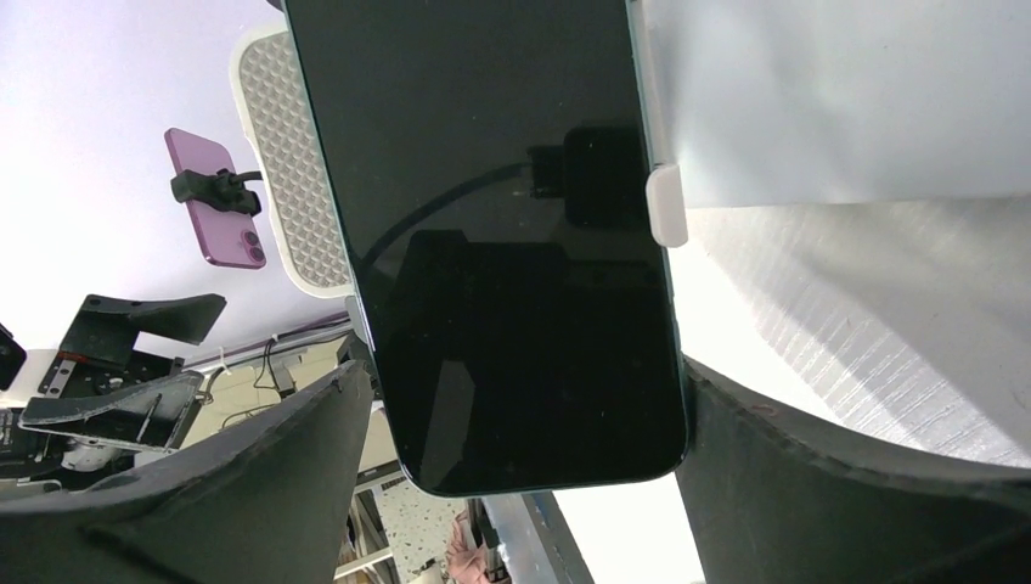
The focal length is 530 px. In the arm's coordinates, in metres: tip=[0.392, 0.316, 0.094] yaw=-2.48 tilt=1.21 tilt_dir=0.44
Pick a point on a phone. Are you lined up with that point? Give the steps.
Phone: at (474, 97)
Where the gripper would land if it went straight down: (728, 299)
Gap right in the picture ≈ -0.003 m
Gap up in the picture ≈ 0.073 m
Picture right, in the arm's axes = (cos(yaw), sin(yaw)) = (cos(-2.48), sin(-2.48)) = (-0.789, -0.614)
Picture up, in the arm's axes = (-sin(yaw), cos(yaw)) = (0.614, -0.789)
Move = gap right × picture right + gap up × picture up = -0.003 × (-0.789, -0.614) + 0.073 × (0.614, -0.789) = (0.047, -0.056) m
Goal = tip + move = (0.392, 0.316) + (0.047, -0.056) = (0.439, 0.260) m
Distance to move = √(0.047² + (-0.056)²) = 0.073 m
Lined up (within 0.02 m)? 0.073 ≥ 0.02, so no
